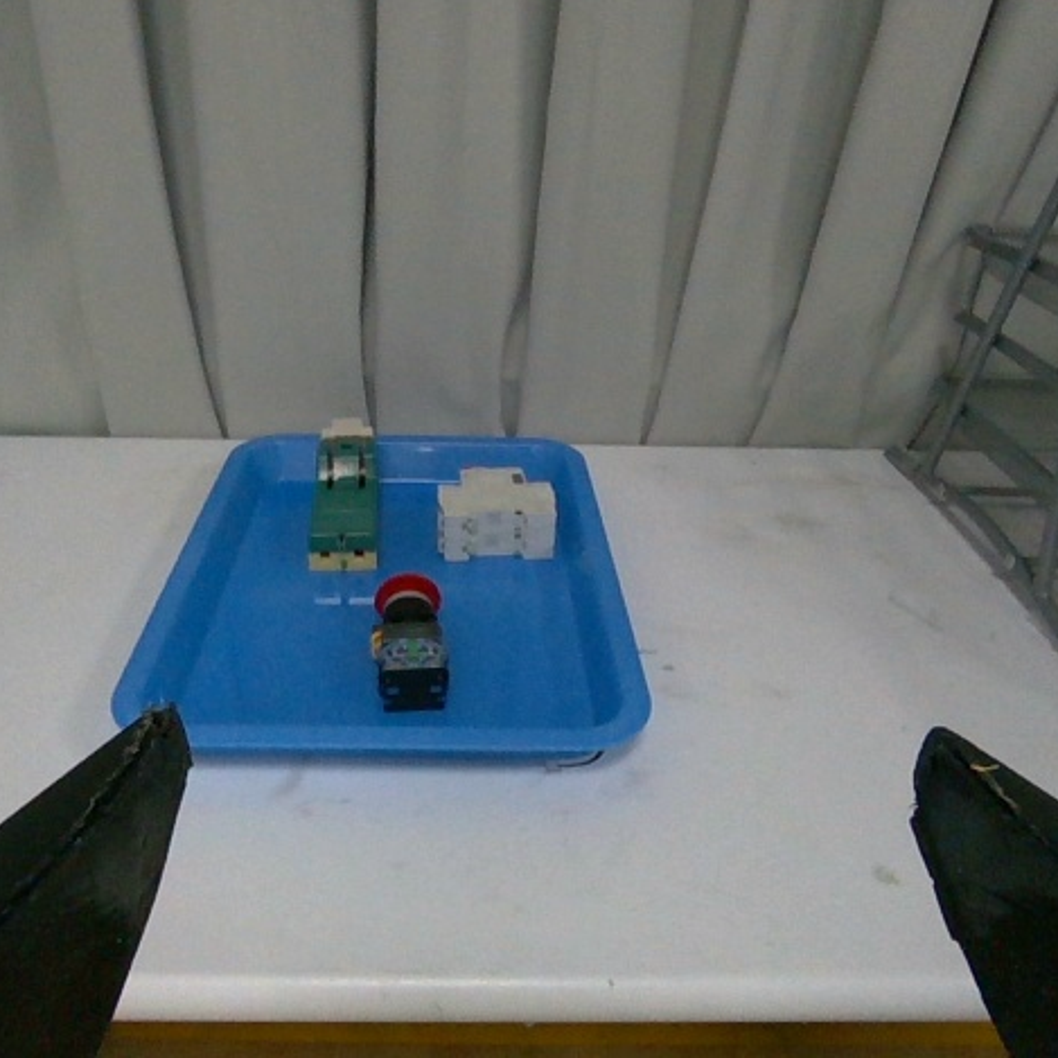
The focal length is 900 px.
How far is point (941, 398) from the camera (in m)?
0.707
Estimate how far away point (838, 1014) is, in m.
0.347
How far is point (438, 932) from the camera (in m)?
0.368
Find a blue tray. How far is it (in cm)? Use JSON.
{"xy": [253, 641], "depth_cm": 52.7}
